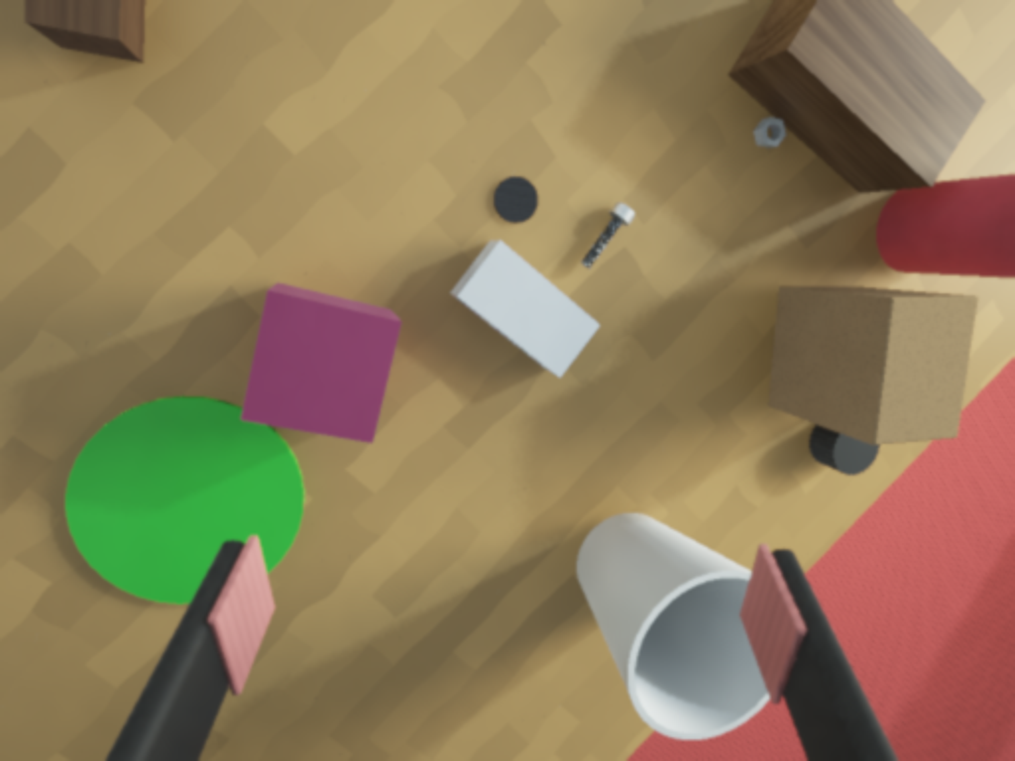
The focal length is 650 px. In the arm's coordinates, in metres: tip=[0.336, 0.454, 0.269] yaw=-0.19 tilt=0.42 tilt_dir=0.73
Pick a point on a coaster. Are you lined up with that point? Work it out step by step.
Coaster: pixel (181, 494)
Spot straight below the gripper: (395, 364)
Offset right in the image ≈ -0.097 m
Offset up in the image ≈ -0.056 m
Image right, in the arm's axes = (cos(yaw), sin(yaw)) = (cos(-0.19), sin(-0.19)) = (0.982, -0.189)
Image up, in the arm's axes = (-sin(yaw), cos(yaw)) = (0.189, 0.982)
Move = offset right * image right + offset up * image up = -0.097 * (0.982, -0.189) + (-0.056) * (0.189, 0.982) = (-0.106, -0.037) m
Goal = tip + move = (0.336, 0.454) + (-0.106, -0.037) = (0.230, 0.417) m
Length of the move = sqrt((-0.106)^2 + (-0.037)^2) = 0.112 m
Lined up (within 0.02 m)? 0.112 >= 0.02, so no
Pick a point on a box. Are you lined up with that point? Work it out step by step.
Box: pixel (873, 361)
Spot straight below the gripper: (395, 364)
Offset right in the image ≈ 0.209 m
Offset up in the image ≈ 0.009 m
Image right, in the arm's axes = (cos(yaw), sin(yaw)) = (cos(-0.19), sin(-0.19)) = (0.982, -0.189)
Image up, in the arm's axes = (-sin(yaw), cos(yaw)) = (0.189, 0.982)
Move = offset right * image right + offset up * image up = 0.209 * (0.982, -0.189) + 0.009 * (0.189, 0.982) = (0.207, -0.031) m
Goal = tip + move = (0.336, 0.454) + (0.207, -0.031) = (0.543, 0.423) m
Length of the move = sqrt(0.207^2 + (-0.031)^2) = 0.209 m
Lined up (within 0.02 m)? 0.209 >= 0.02, so no
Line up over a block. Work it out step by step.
Block: pixel (320, 363)
Spot straight below the gripper: (395, 364)
Offset right in the image ≈ -0.034 m
Offset up in the image ≈ 0.011 m
Image right, in the arm's axes = (cos(yaw), sin(yaw)) = (cos(-0.19), sin(-0.19)) = (0.982, -0.189)
Image up, in the arm's axes = (-sin(yaw), cos(yaw)) = (0.189, 0.982)
Move = offset right * image right + offset up * image up = -0.034 * (0.982, -0.189) + 0.011 * (0.189, 0.982) = (-0.031, 0.017) m
Goal = tip + move = (0.336, 0.454) + (-0.031, 0.017) = (0.305, 0.471) m
Length of the move = sqrt((-0.031)^2 + 0.017^2) = 0.035 m
Lined up to begin with (within 0.02 m)? 0.035 >= 0.02, so no
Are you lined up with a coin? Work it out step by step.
Coin: pixel (516, 199)
Spot straight below the gripper: (395, 364)
Offset right in the image ≈ 0.058 m
Offset up in the image ≈ 0.079 m
Image right, in the arm's axes = (cos(yaw), sin(yaw)) = (cos(-0.19), sin(-0.19)) = (0.982, -0.189)
Image up, in the arm's axes = (-sin(yaw), cos(yaw)) = (0.189, 0.982)
Move = offset right * image right + offset up * image up = 0.058 * (0.982, -0.189) + 0.079 * (0.189, 0.982) = (0.072, 0.067) m
Goal = tip + move = (0.336, 0.454) + (0.072, 0.067) = (0.408, 0.521) m
Length of the move = sqrt(0.072^2 + 0.067^2) = 0.098 m
Lined up (within 0.02 m)? 0.098 >= 0.02, so no
